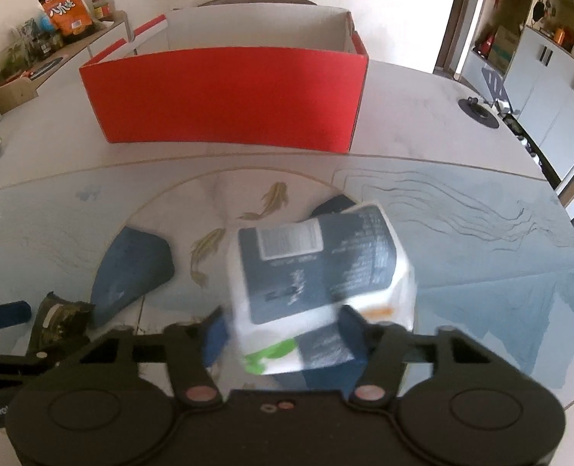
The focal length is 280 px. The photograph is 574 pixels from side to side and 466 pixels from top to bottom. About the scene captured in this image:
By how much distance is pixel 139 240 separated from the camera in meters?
0.21

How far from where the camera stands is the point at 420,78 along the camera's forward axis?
0.42m

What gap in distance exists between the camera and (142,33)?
0.27m

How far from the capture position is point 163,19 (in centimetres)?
30.8

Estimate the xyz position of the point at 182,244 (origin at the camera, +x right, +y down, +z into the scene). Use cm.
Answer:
(-8.1, 0.8, 21.1)

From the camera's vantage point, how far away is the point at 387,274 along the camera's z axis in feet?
0.43

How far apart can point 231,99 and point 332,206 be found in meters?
0.13

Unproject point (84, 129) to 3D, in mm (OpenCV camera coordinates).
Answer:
(-283, -149, 308)

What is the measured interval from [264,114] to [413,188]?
15.7cm

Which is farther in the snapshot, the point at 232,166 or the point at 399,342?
the point at 232,166

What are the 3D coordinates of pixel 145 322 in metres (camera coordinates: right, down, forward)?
(-0.099, 0.062, 0.174)

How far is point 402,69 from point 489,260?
39.2 cm

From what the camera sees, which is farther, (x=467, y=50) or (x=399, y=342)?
(x=467, y=50)

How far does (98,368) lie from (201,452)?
0.04 m

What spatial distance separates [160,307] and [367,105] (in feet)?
1.09

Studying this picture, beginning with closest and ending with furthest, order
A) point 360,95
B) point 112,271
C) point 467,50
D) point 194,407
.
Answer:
point 194,407 < point 112,271 < point 360,95 < point 467,50

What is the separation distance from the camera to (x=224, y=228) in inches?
8.67

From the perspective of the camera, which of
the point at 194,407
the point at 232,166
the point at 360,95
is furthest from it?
the point at 232,166

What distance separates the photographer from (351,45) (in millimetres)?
249

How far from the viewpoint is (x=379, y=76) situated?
1.311 ft

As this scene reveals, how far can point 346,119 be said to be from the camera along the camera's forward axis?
0.24 metres

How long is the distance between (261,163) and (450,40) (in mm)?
3172
